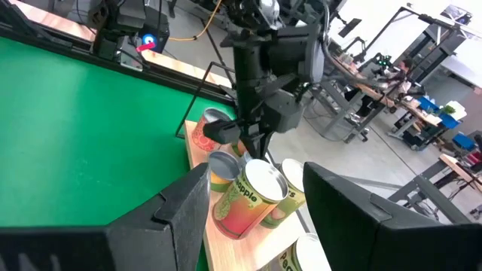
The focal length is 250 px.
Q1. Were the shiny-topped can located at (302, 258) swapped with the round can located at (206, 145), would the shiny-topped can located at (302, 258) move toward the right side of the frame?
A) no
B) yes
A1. A)

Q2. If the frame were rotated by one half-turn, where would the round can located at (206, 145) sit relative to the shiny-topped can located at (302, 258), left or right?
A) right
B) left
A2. A)

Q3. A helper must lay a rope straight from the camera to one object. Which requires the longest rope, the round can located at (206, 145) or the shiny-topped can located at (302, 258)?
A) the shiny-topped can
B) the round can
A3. B)

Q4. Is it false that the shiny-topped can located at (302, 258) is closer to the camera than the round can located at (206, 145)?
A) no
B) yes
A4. A)

